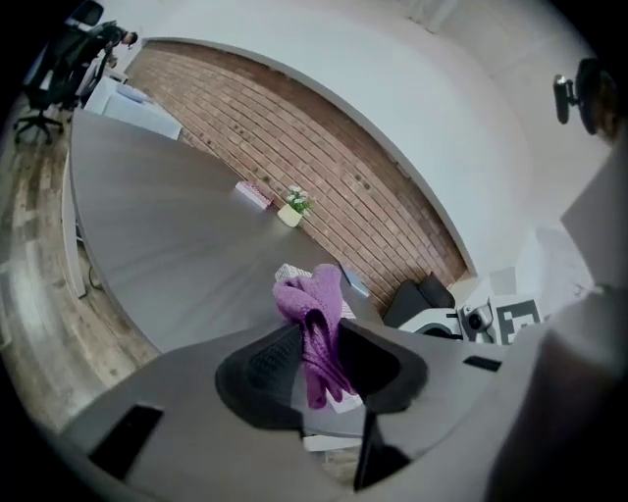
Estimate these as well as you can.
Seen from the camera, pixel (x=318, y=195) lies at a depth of 80.6 cm.
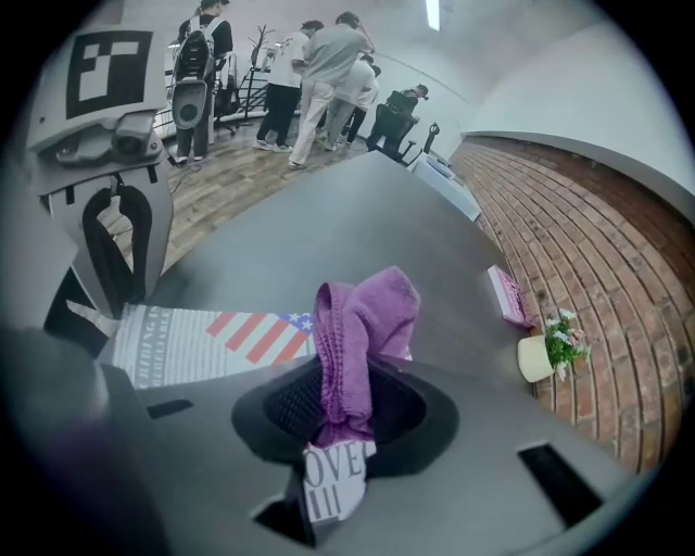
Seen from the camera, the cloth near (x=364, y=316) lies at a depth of 10.6 cm.
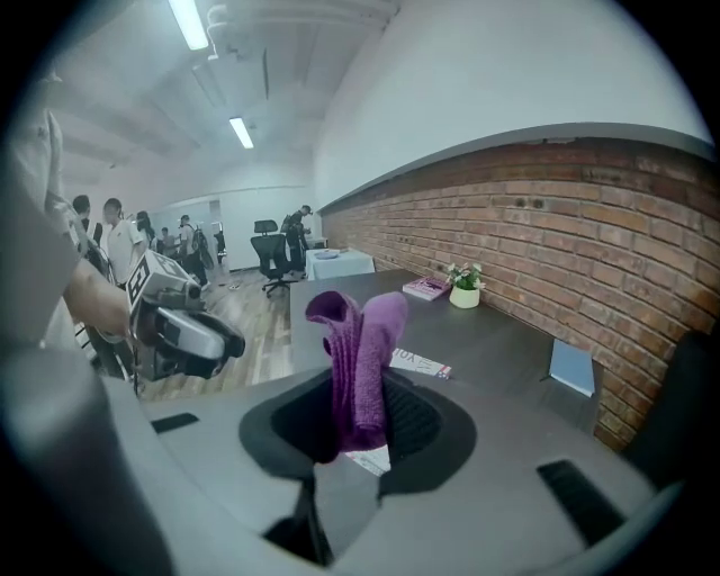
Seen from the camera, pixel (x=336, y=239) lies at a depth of 291.7 cm.
